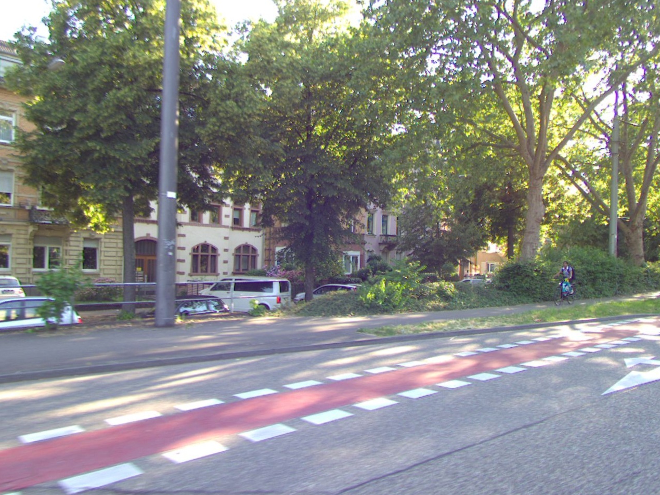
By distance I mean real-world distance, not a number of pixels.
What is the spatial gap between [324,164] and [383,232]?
29.6 metres

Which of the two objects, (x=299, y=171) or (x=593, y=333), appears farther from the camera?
(x=299, y=171)

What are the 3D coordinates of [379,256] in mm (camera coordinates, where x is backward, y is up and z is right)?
(-49457, -822, 4670)

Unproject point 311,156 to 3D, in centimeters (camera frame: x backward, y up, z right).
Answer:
(-2351, 399, -85)

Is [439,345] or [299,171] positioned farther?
[299,171]

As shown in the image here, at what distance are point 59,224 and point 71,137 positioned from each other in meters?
14.6

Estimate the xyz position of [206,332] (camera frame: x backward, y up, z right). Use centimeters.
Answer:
(-992, -160, -243)

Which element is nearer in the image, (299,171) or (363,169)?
(299,171)

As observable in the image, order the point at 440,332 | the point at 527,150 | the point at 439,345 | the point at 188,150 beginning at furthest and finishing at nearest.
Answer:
the point at 527,150
the point at 188,150
the point at 440,332
the point at 439,345

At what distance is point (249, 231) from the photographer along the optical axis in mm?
40579

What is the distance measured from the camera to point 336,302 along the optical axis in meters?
14.4

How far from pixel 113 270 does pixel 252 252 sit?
1147 cm

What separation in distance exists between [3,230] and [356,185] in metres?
20.1

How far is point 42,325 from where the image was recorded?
9.76 metres

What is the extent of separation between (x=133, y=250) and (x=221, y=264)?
1795cm

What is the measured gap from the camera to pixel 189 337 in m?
9.39

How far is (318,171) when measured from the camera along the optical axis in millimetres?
27117

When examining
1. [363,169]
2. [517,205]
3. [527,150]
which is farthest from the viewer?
[517,205]

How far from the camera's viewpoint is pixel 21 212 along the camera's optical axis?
28690 millimetres

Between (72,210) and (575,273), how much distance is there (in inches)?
845

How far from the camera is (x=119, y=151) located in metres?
16.5

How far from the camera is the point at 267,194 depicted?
24.1 m

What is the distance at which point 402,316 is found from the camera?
13762 millimetres
